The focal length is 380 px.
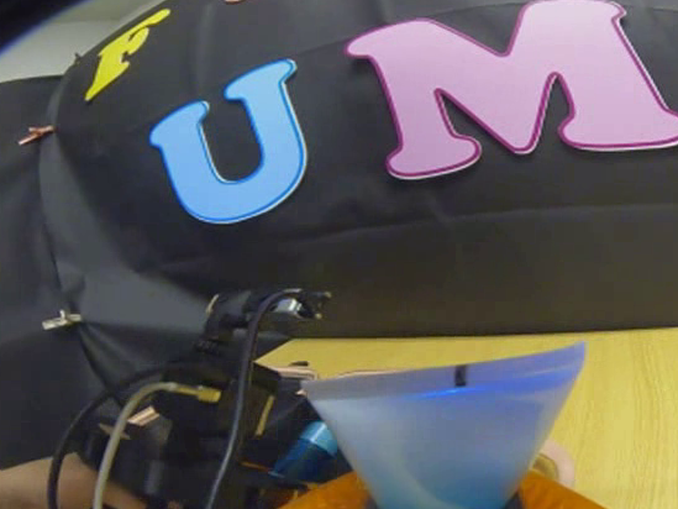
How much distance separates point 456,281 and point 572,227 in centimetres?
18.9

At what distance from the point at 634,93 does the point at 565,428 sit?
439 mm

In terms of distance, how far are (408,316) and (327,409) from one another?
1.749 ft

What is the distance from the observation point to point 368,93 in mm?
464

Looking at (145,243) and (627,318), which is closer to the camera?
(627,318)

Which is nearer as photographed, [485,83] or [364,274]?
[485,83]

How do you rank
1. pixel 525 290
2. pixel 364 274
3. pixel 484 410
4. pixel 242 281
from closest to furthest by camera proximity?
pixel 484 410, pixel 525 290, pixel 364 274, pixel 242 281

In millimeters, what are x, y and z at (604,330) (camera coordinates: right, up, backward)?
(373, -106, -423)

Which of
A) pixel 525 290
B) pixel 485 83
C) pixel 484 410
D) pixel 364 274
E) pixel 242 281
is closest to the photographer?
pixel 484 410

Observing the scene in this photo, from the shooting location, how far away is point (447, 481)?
0.07m

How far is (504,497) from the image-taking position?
0.07 meters

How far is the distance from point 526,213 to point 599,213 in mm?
94

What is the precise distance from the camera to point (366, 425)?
0.228ft

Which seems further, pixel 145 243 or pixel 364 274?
pixel 145 243

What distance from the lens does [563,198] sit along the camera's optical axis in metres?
0.39

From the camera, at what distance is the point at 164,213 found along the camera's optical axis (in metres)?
0.73

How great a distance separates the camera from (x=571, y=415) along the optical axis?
26.7cm

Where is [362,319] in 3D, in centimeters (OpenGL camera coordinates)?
(4.0, -12.6, -63.5)

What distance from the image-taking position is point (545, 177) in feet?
1.29

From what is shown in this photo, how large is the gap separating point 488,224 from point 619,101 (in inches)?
10.36

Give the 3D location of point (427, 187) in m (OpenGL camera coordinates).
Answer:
(0.111, 0.104, -0.480)

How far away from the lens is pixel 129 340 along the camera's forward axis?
0.81 metres

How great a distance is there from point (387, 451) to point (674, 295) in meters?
0.51
